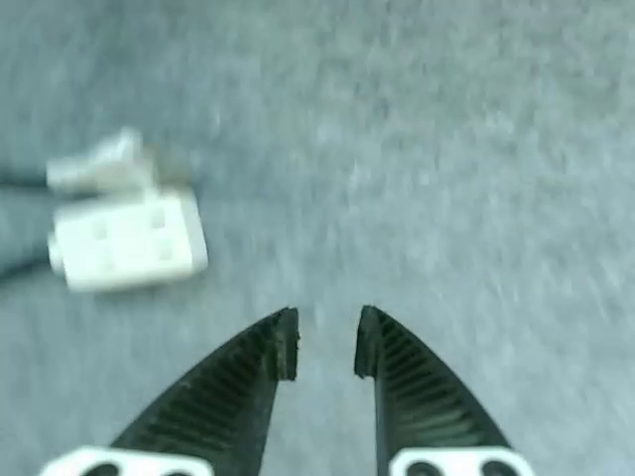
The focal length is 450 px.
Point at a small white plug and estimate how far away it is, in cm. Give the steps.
Pixel: (120, 164)
Edge pixels: (46, 165), (153, 158)
Size in the image = √((153 - 46)² + (165 - 158)²) = 107 px
Actual size ≈ 4.2 cm
Depth = focal length × actual size / size in the image = 450 × 4.2 / 107 = 17.7 cm
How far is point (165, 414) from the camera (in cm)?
8.3
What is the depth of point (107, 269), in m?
0.159
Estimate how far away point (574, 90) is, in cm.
16.3
